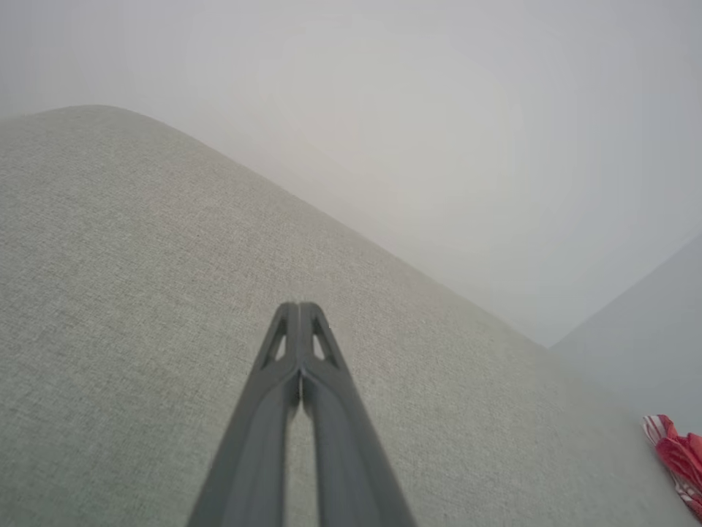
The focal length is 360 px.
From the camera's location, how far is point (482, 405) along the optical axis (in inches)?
12.97

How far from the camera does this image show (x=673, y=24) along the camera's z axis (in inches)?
19.96

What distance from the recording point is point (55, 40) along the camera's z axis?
53.3 centimetres

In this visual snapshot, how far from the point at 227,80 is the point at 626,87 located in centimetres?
61.9

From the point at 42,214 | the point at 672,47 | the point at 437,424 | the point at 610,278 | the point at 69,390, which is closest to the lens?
the point at 69,390

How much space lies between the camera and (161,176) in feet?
1.05

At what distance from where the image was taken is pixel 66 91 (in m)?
0.58

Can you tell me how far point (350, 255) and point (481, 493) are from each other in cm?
23.3

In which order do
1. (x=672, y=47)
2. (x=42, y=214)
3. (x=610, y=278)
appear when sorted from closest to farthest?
(x=42, y=214) < (x=672, y=47) < (x=610, y=278)

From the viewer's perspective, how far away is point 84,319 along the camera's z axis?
0.594ft

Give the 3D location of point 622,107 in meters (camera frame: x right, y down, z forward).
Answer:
(0.413, -0.238, 0.582)

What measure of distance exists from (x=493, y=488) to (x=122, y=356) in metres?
0.27

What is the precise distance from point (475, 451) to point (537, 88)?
1.750 feet

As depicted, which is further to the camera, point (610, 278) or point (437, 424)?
point (610, 278)

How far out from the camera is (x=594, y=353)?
0.86 m

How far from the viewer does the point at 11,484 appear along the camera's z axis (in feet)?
0.41

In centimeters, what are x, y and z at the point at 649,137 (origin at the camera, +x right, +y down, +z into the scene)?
(47.1, -20.0, 60.7)

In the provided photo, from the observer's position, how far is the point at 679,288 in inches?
30.28

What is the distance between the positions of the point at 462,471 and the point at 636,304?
2.396ft

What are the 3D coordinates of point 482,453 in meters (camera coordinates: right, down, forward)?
(0.098, 0.144, 0.289)

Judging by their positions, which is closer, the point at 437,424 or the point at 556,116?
the point at 437,424

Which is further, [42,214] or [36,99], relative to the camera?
[36,99]

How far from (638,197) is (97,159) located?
818 mm
